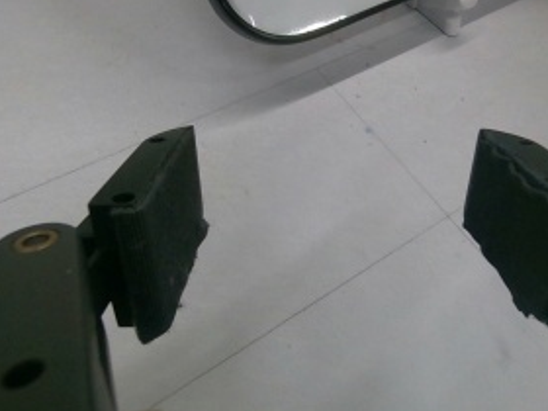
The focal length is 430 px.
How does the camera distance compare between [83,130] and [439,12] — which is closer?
[83,130]

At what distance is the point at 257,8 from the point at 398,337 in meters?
0.13

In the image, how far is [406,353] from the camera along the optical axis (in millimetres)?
136

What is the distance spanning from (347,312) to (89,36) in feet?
0.58

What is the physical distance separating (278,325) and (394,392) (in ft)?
0.14

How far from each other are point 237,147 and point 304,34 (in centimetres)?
5.4

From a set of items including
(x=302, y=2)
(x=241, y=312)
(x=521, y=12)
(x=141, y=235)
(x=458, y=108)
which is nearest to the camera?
(x=141, y=235)

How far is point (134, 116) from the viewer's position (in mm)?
186

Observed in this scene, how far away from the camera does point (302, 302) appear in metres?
0.14

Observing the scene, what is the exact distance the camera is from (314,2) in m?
0.17

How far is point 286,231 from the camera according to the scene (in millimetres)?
158

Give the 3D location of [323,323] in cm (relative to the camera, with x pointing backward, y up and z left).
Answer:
(-14.1, -3.9, -1.7)

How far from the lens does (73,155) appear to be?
0.576 ft

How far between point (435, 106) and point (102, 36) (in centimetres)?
16.1

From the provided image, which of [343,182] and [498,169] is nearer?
[498,169]

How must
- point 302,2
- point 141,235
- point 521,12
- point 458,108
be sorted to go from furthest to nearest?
point 521,12
point 458,108
point 302,2
point 141,235

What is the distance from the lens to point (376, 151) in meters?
0.18

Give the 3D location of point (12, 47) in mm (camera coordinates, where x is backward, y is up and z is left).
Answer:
(-205, 73, 120)

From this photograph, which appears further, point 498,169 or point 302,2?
point 302,2

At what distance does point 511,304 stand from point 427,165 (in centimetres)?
6.2

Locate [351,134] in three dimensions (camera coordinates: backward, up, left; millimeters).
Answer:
(-180, 31, -33)

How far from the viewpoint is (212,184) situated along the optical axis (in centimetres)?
16.8

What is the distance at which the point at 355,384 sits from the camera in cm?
13.2
